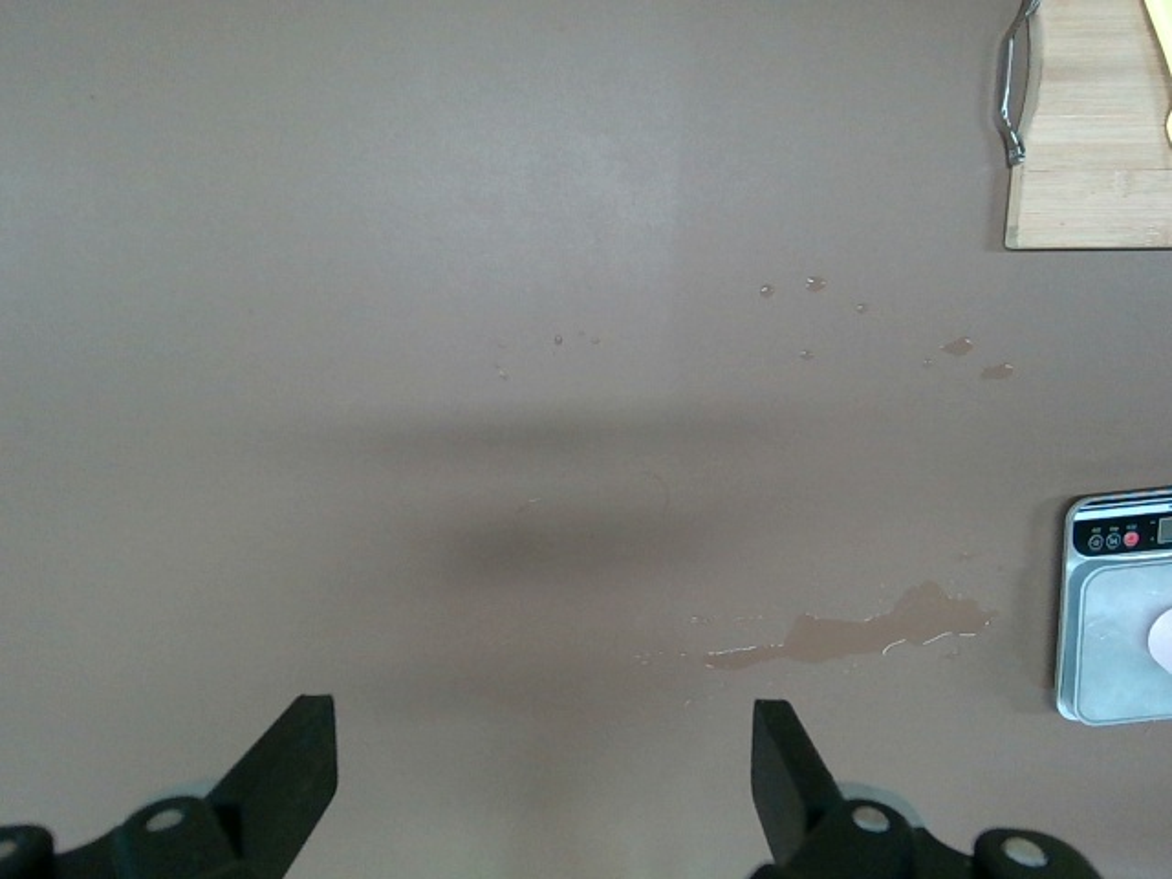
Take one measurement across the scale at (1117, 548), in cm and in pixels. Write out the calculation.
True size ≈ 19.6 cm
Edge pixels: (1114, 495), (1114, 722)
Size in the image = 722 - 495 = 227 px
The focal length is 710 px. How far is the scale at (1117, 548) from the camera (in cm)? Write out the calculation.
Depth = focal length * true size / size in the image = 710 * 19.6 / 227 = 61.3 cm
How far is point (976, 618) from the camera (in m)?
0.605
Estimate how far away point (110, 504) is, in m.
0.551
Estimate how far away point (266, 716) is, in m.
0.597
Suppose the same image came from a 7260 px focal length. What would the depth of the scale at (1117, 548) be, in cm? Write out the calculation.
Depth = focal length * true size / size in the image = 7260 * 19.6 / 227 = 626.9 cm
